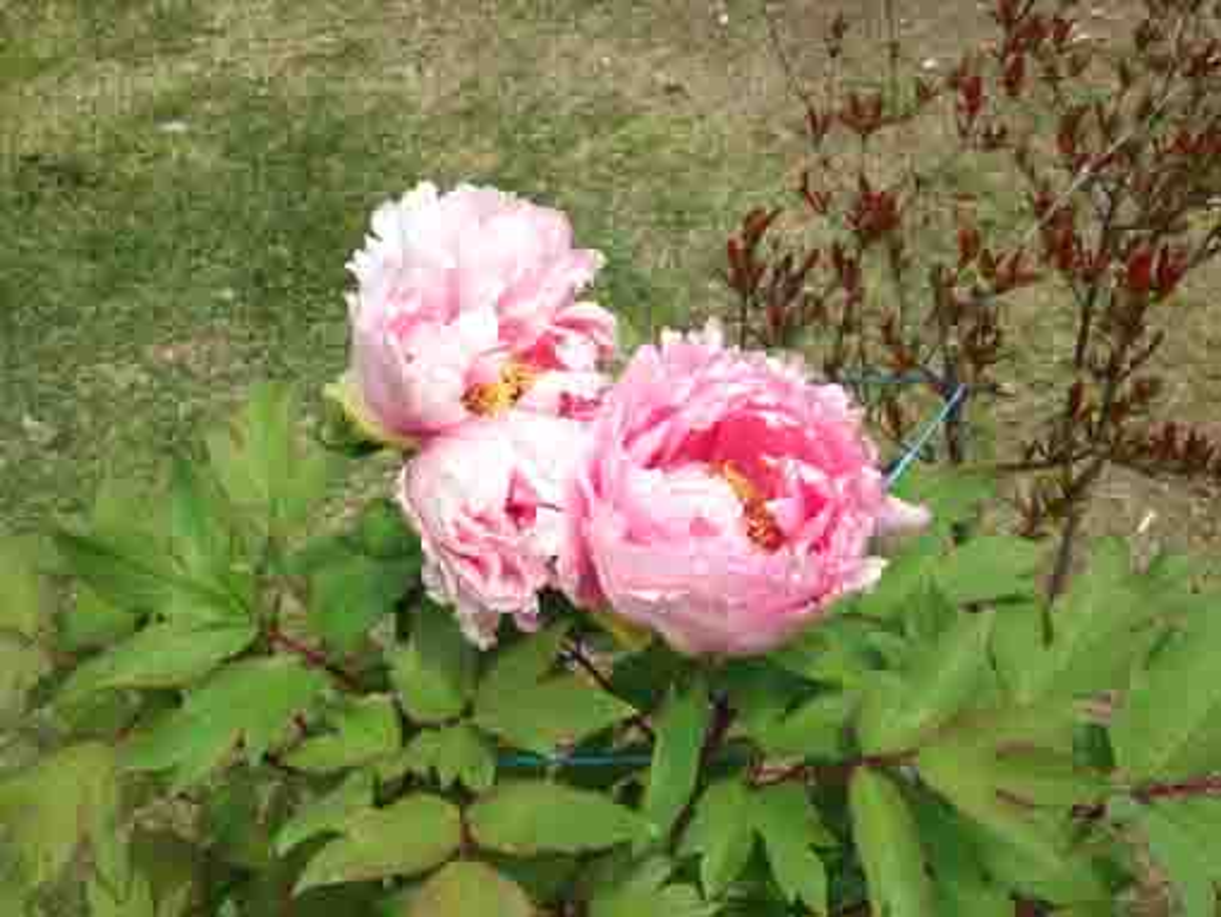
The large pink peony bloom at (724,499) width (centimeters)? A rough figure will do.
About 15 cm across.

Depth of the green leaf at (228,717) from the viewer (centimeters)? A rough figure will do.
Looks like 105 cm.

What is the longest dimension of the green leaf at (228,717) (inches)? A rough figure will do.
Roughly 4 in.

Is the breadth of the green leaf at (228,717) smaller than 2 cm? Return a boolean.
false

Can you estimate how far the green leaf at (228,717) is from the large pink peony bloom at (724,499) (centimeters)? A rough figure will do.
roughly 25 cm

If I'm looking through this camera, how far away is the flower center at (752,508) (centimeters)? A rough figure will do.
Close to 103 cm.

